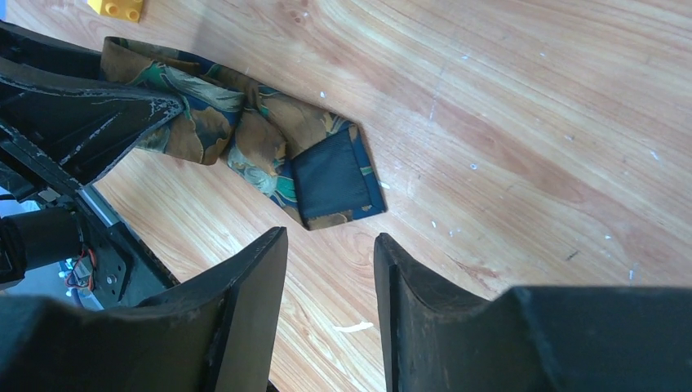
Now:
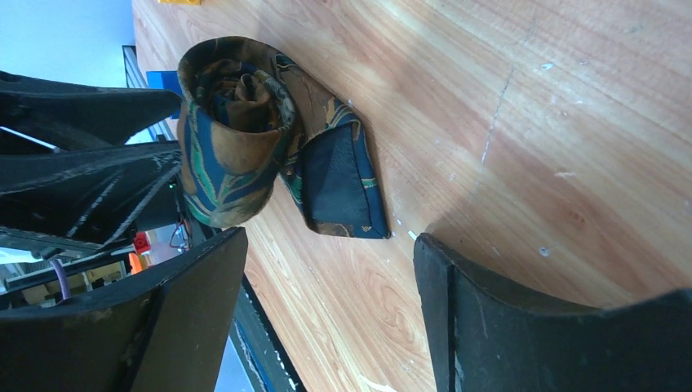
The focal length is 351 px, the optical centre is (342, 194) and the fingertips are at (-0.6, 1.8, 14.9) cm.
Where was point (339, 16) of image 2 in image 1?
[312, 32]
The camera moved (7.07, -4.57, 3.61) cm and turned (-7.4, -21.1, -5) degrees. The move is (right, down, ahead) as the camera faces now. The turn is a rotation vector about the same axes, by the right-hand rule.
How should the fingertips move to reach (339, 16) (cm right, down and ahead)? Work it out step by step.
Same point in image 1: (312, 32)
Lens distortion: small
Without the rotation = (312, 32) rotated by (7.4, 21.1, 5) degrees = (466, -33)
Parallax in x = 466 - 339 = 127 px
Pixels from centre = 466 - 342 = 124 px
Depth = (focal length × move right - pixels from centre × move ahead) / parallax = (351 × 7.07 - 124 × 3.61) / 127 = (2481.57 - 447.64) / 127 = 2033.93 / 127 = 16.0 cm
Right of the camera = (x - centre x) × depth / focal length = (339 - 342) × 16.0 / 351 = -0.1 cm
Down from the camera = (y - centre y) × depth / focal length = (16 - 194) × 16.0 / 351 = -8.1 cm
Offset = (right, down, depth) - fingertips = (-0.1, -8.1, 16.0) - (-0.6, 1.8, 14.9) = (0.5, -9.9, 1.1) cm
Would closing now pinch that exact spot? no
